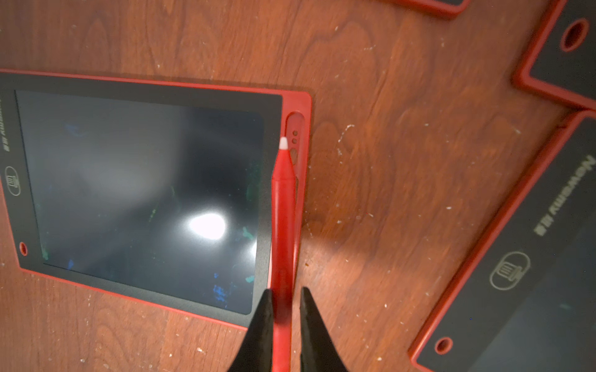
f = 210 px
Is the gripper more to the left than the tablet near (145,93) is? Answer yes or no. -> no
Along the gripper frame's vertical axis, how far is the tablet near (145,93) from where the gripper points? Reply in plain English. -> In the gripper's own frame, the vertical correction needed to align with the tablet near (145,93) is 7.8 centimeters up.
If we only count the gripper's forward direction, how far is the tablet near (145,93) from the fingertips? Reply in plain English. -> The along-axis distance from the fingertips to the tablet near (145,93) works out to 6.3 centimeters.
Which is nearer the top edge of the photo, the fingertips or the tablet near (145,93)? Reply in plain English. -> The tablet near (145,93) is nearer the top of the photo than the fingertips.
